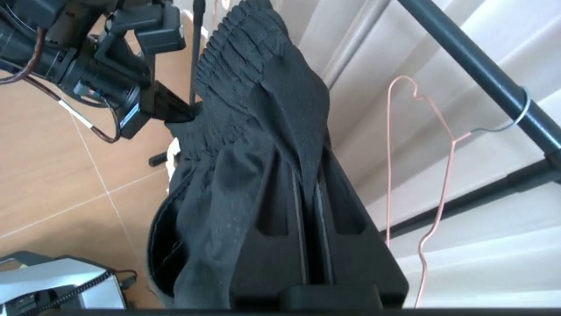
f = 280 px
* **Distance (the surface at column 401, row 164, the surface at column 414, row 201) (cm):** 14
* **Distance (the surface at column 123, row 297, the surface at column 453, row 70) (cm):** 116
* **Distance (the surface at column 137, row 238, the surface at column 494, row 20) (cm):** 137
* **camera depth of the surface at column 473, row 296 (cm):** 92
